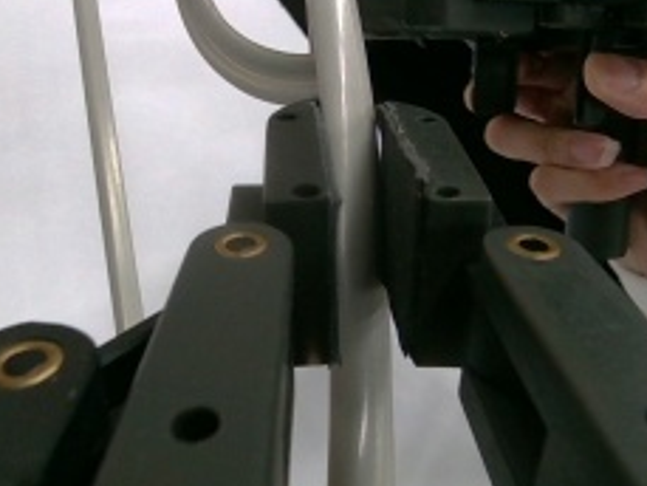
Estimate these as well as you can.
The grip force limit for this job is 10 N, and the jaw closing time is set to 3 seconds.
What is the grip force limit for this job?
The grip force limit for this job is 10 N.
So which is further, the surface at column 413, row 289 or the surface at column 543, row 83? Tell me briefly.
That's the surface at column 543, row 83.
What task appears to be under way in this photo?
Positioning a gripper around a pale tube
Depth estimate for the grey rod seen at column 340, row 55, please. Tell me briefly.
Roughly 107 mm from the viewpoint.
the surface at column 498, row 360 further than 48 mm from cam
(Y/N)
Y.
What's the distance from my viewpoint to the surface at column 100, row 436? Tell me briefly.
The surface at column 100, row 436 sits about 63 mm away.
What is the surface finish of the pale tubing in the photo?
The pale tubing has a smooth, plain finish with a soft sheen.
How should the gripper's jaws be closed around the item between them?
The jaws should be kept aligned with the item and closed gently and evenly, so that it is not pinched or bent.
